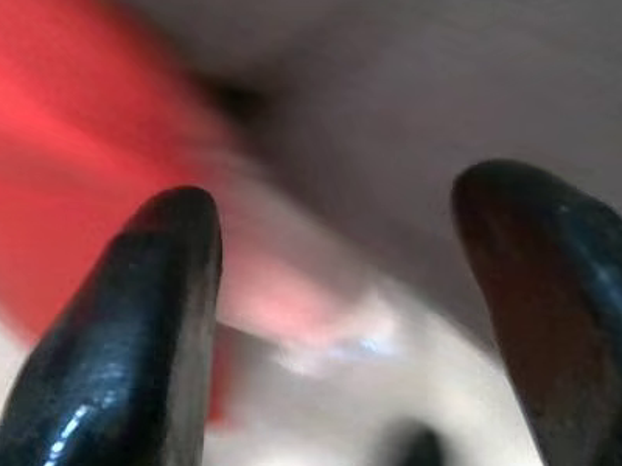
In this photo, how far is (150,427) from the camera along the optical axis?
0.057 meters

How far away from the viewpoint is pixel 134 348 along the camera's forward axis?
0.196 feet

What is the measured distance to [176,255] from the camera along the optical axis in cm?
6.9

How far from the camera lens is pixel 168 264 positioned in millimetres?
67

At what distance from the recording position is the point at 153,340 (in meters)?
0.061

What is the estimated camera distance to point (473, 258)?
94mm

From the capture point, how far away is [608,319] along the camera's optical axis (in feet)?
0.208

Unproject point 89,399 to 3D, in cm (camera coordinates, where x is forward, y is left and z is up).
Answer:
(5.6, 2.0, -1.5)

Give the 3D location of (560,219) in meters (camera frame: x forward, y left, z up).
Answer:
(0.074, -0.028, 0.002)

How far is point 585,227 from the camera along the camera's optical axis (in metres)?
0.071

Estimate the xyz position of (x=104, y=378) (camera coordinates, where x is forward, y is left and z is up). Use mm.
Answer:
(58, 19, -13)

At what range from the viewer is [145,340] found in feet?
0.198
